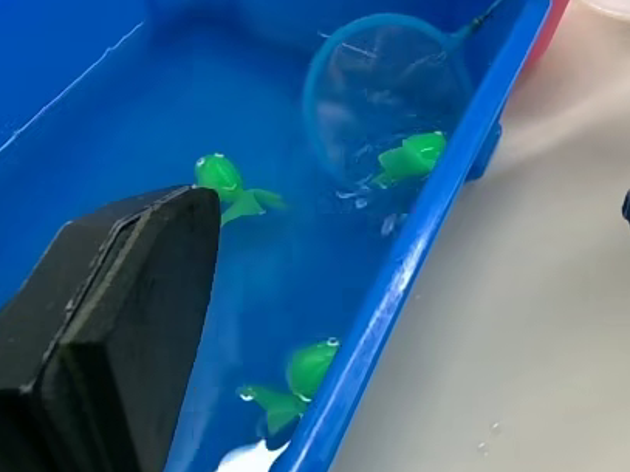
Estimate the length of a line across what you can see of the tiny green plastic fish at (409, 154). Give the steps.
Physical size ≈ 1.6 cm
Opposite edges: (406, 138), (414, 176)
Size in the image = sqrt((414 - 406)^2 + (176 - 138)^2) = 39 px
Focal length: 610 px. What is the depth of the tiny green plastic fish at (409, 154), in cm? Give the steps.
Depth = focal length * physical size / size in the image = 610 * 1.6 / 39 = 25.0 cm
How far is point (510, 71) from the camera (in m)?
0.23
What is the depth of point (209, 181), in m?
0.25
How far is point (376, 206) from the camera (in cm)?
25.4
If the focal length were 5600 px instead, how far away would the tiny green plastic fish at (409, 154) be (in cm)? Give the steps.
Depth = focal length * physical size / size in the image = 5600 * 1.6 / 39 = 229.7 cm
